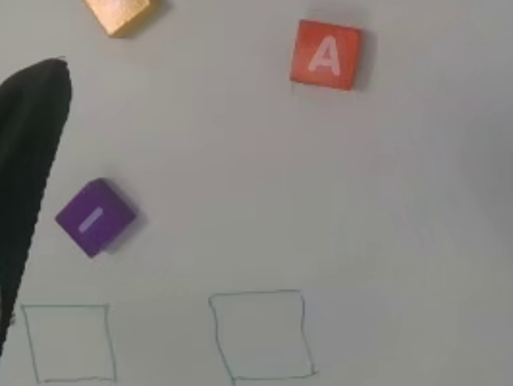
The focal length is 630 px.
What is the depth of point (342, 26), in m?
0.30
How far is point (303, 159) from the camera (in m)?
0.32
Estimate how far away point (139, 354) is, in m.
0.34
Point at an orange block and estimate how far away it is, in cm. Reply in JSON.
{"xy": [328, 43], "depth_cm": 30.0}
